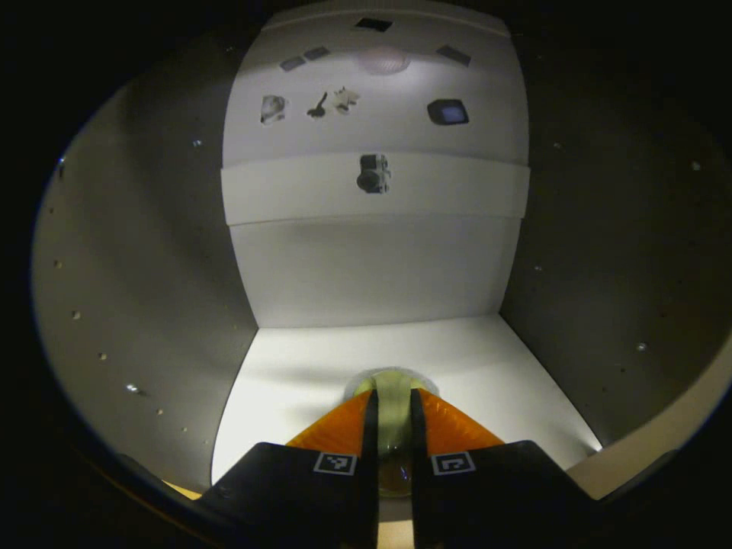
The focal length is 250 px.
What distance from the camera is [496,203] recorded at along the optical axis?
0.244m

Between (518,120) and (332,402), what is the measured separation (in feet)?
1.339

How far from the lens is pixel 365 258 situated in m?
0.278

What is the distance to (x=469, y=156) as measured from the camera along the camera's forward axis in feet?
0.725

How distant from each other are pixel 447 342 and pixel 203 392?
27.9 cm

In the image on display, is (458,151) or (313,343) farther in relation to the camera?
(313,343)

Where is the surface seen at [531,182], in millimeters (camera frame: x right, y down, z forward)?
(194, -128, 224)

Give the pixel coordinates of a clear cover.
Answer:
(393, 385)

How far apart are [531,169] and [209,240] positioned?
37.2 cm

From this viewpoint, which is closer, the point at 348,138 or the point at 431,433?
the point at 431,433

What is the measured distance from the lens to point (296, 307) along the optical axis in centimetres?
30.8

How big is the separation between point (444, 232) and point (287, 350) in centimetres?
24.6

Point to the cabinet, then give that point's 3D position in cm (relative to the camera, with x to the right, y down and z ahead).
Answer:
(380, 267), at (1.6, -1.0, 28.4)

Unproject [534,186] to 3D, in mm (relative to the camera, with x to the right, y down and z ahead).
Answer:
(195, -120, 219)

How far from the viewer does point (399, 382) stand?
0.469 feet

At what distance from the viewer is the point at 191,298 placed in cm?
18.1

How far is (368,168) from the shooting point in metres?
0.230

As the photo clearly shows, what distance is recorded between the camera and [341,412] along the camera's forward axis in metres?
0.106

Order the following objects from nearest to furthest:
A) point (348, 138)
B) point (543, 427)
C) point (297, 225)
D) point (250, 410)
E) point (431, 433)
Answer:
point (431, 433), point (543, 427), point (250, 410), point (348, 138), point (297, 225)
